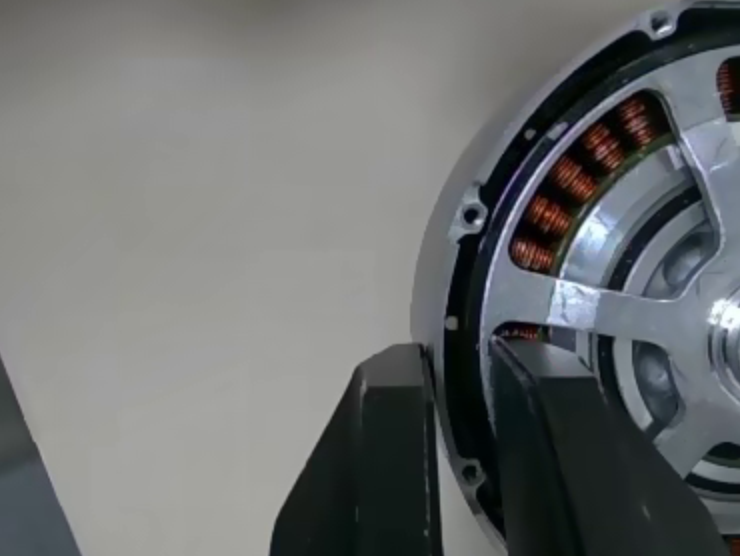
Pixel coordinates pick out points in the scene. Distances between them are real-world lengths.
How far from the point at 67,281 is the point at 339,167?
0.059 meters

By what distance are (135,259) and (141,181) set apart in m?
0.016

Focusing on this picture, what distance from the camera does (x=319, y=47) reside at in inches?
6.30

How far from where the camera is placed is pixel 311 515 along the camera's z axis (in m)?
0.070

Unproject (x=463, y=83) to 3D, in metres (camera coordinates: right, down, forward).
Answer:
(0.019, -0.039, 0.159)

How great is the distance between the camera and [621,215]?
106 mm

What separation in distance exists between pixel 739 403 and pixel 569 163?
0.126ft

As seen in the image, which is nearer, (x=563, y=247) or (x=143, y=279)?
(x=563, y=247)

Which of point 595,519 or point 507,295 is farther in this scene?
point 507,295

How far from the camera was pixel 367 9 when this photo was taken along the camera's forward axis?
0.527ft

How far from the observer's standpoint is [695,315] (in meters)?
0.102

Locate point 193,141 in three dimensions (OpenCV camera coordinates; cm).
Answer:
(-3.6, -2.8, 15.8)

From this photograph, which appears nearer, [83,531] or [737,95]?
[737,95]

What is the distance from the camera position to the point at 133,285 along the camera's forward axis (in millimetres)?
156

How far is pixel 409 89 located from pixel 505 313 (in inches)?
2.78

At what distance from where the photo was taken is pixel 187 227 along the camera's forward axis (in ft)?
0.515

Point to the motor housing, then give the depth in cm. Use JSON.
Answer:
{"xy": [697, 143], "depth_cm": 10.2}

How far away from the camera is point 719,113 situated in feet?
0.332
